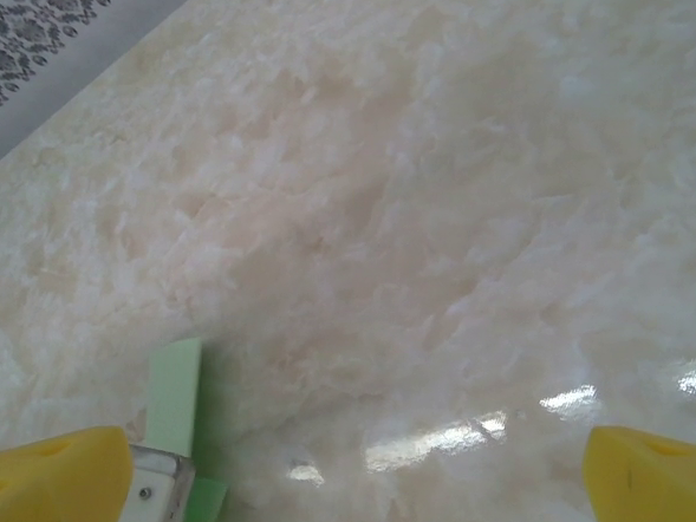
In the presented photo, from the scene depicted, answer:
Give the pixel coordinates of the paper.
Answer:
(174, 392)

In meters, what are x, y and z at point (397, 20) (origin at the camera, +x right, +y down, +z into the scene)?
(0.038, -0.186, 0.361)

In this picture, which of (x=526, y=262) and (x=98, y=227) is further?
(x=98, y=227)

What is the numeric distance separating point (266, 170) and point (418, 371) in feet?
0.682

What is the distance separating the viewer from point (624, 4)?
28.0 centimetres

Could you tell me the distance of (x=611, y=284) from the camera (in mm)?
246

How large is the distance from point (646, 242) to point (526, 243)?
0.061 meters

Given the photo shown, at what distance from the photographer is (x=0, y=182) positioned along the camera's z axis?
61.0 centimetres

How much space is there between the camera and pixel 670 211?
0.791 ft

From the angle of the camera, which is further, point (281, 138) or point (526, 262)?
point (281, 138)

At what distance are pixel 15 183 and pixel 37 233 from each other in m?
0.107

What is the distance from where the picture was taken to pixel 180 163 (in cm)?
44.2

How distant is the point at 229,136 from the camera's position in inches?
16.52

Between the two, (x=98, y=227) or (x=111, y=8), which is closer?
(x=98, y=227)

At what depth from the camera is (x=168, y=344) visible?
386mm

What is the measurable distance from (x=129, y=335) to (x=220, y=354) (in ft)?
0.362

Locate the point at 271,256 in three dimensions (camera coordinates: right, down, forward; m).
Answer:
(-0.059, -0.003, 0.362)

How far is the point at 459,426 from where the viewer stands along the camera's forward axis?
26.4 centimetres
